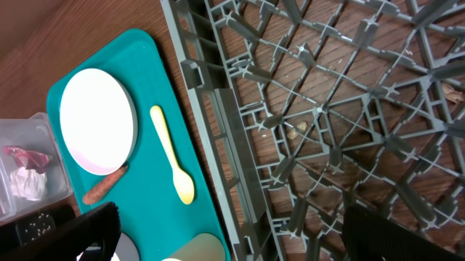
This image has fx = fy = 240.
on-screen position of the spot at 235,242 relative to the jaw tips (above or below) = below
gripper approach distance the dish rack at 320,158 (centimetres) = 16.9
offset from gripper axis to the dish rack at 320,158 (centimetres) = 10.6 right, then 7.6 down
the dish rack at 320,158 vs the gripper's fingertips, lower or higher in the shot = higher
